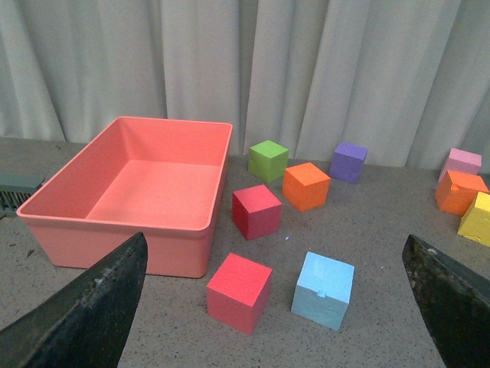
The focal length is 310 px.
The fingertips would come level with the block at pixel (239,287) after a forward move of 166 mm.
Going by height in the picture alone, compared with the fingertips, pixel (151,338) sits lower.
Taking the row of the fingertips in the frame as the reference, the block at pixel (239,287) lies below it.
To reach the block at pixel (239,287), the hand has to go left.
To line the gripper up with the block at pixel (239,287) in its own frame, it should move 16 mm left and 206 mm down.
